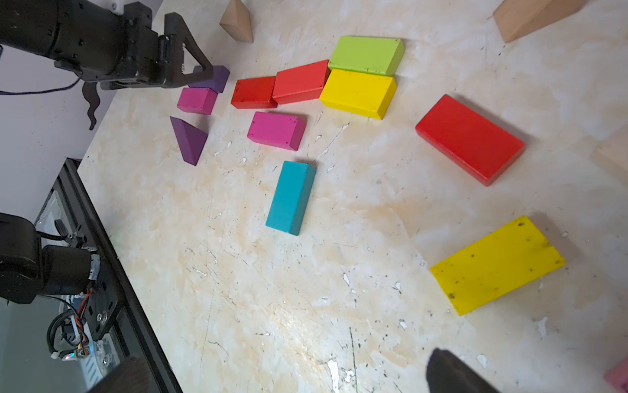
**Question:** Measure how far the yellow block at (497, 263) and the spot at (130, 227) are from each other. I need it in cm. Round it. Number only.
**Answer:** 44

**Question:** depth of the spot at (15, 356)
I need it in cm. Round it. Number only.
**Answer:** 48

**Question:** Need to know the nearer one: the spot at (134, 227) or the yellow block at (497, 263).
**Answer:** yellow block at (497, 263)

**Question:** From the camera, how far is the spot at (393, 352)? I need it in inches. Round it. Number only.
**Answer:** 8

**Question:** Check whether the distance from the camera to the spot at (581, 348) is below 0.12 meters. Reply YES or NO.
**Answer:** NO

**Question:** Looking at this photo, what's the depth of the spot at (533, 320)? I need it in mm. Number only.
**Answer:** 181

